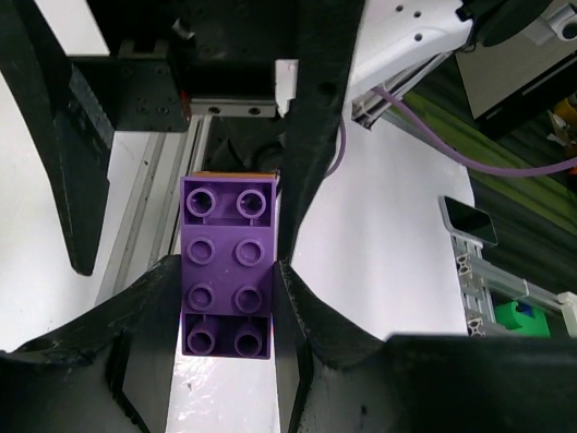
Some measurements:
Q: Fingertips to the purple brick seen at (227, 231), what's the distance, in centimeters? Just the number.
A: 1.5
